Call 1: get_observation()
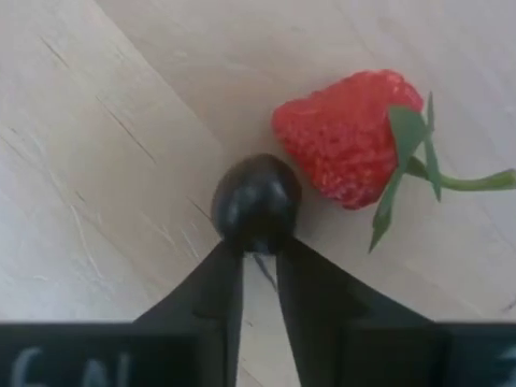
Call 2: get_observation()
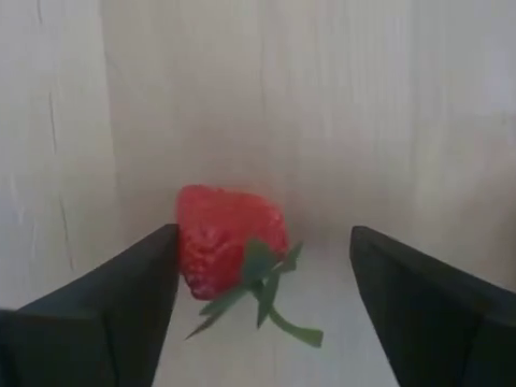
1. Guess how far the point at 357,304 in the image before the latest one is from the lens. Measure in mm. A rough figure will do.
64
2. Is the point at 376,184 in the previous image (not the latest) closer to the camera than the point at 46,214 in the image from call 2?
Yes
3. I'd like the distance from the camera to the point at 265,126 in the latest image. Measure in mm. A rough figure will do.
108
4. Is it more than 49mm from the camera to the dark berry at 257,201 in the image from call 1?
Yes
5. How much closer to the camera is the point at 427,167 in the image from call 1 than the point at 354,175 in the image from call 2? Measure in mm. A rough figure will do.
25
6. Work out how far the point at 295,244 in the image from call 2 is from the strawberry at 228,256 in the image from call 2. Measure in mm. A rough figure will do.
32
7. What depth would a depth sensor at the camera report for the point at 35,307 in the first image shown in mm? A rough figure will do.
110
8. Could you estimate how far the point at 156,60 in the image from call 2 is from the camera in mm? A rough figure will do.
103
